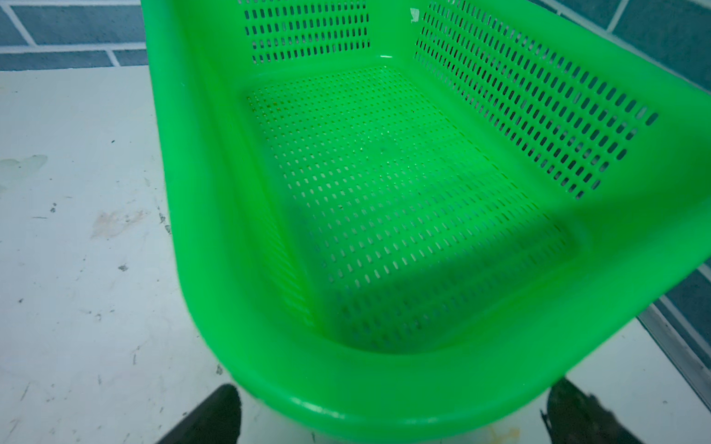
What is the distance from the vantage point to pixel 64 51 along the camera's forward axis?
0.363 metres

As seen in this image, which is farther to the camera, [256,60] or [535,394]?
[256,60]

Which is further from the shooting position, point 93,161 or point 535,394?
point 93,161

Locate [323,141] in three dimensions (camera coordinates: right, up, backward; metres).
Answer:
(-0.025, 0.062, -0.261)

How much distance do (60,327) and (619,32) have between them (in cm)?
43.1

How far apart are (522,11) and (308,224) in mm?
212

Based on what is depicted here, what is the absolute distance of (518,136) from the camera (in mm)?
238

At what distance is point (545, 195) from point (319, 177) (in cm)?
17.2

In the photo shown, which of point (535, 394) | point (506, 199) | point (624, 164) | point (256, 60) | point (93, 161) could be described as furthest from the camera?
point (256, 60)

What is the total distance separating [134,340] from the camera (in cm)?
17.6

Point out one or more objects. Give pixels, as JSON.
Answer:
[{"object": "empty green mesh basket", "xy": [167, 72]}]

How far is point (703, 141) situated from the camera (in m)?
0.135

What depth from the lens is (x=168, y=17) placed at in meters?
0.177

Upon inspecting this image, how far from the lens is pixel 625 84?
16.3 centimetres

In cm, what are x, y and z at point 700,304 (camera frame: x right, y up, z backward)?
(26.0, -5.8, -20.8)

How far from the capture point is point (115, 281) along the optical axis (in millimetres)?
198

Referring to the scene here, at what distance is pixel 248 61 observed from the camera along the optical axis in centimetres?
28.8

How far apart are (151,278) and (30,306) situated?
57 millimetres
